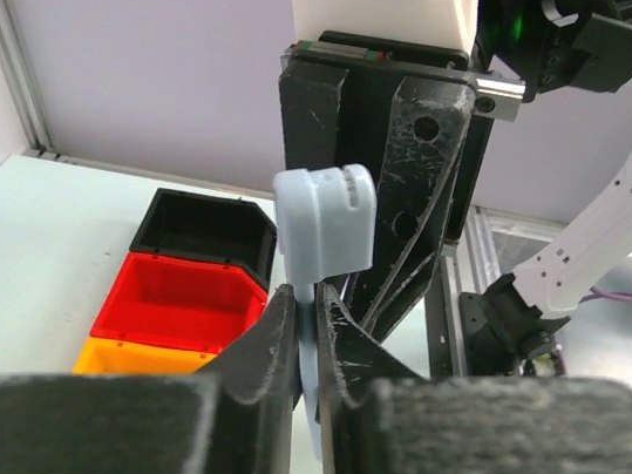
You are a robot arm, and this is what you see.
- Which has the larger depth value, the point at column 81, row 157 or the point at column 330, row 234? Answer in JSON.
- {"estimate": "point at column 81, row 157"}
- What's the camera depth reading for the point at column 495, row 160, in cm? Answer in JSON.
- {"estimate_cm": 76.4}
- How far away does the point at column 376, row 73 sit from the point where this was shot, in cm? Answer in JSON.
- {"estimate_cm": 14.0}
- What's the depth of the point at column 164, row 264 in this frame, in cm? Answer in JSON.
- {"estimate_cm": 56.2}
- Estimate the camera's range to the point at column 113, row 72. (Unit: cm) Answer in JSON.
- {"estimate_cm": 71.9}
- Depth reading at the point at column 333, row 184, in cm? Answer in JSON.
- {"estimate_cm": 11.0}
